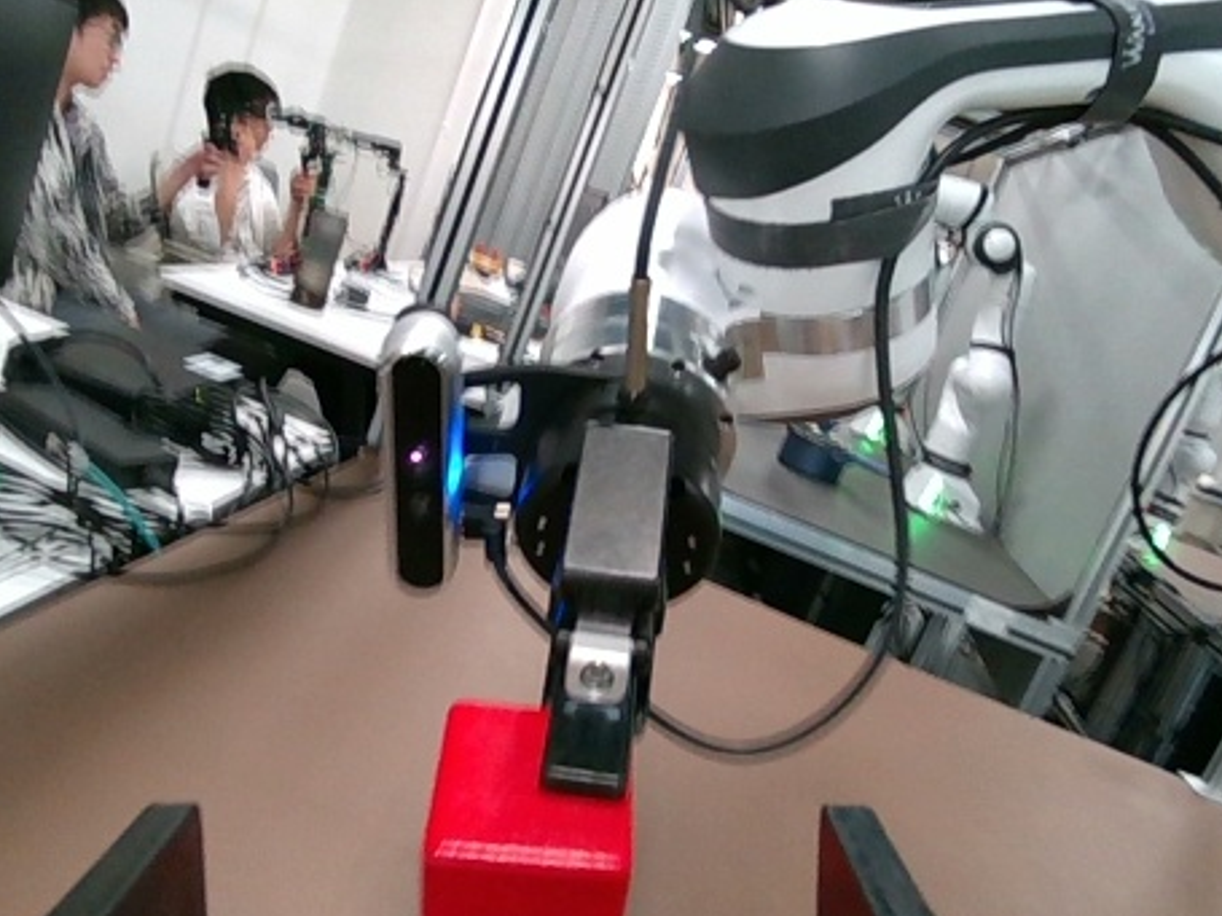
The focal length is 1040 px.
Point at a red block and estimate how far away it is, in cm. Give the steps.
Position in the image: (527, 844)
Edges: (424, 828), (632, 858)
Span in pixels = √((632 - 424)² + (858 - 828)²) = 210 px
Physical span ≈ 5.9 cm
Distance from the camera = focal length × physical span / span in pixels = 1040 × 5.9 / 210 = 29.2 cm
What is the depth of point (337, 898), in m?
0.579
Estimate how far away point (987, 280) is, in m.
2.475
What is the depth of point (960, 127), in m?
0.435
